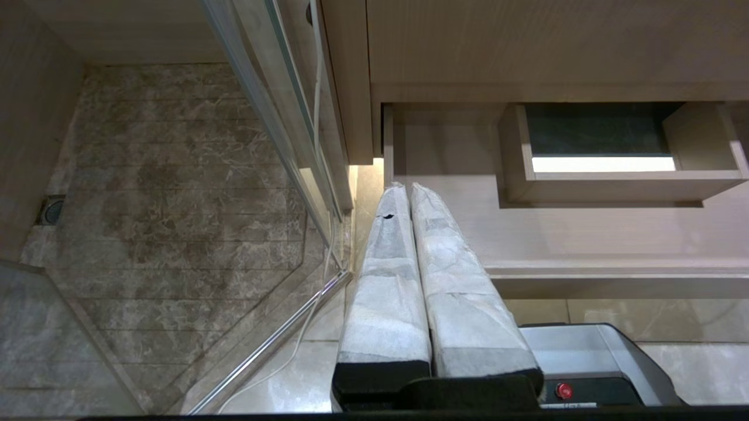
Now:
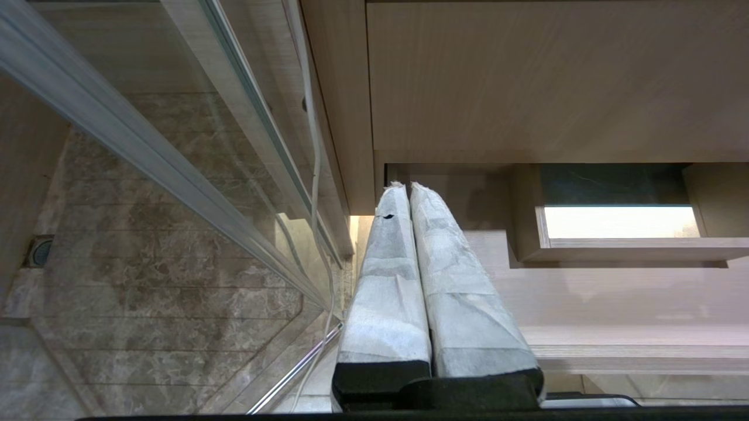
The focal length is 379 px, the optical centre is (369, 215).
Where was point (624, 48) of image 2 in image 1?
out of view
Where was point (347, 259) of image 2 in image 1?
[347, 214]
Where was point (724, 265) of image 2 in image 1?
[700, 205]
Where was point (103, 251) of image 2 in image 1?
[113, 209]
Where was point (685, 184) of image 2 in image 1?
[665, 135]
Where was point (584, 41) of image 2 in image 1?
out of view
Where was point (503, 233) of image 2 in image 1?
[493, 176]
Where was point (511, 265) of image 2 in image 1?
[501, 206]
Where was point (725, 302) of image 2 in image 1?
[701, 239]
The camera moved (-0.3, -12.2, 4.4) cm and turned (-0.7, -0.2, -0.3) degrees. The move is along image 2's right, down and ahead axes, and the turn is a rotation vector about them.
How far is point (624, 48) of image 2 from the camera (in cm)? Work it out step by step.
Match in image 1: out of view, so can't triangulate
Estimated depth: about 36.2 cm
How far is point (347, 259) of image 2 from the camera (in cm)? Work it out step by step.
Match in image 1: (347, 214)
Lens distortion: small
Without the rotation = (347, 214) rotated by (0.7, 0.2, 0.3) degrees = (348, 209)
Shift in y = 209 - 259 = -50 px
Pixels from centre = 209 - 215 = -6 px
Depth = (focal length * move down - pixels from centre * move ahead) / shift = (379 * (-12.2) - (-6) * 4.4) / (-50) = (-4623.8 - (-26.4)) / (-50) = -4597.4 / (-50) = 91.9 cm
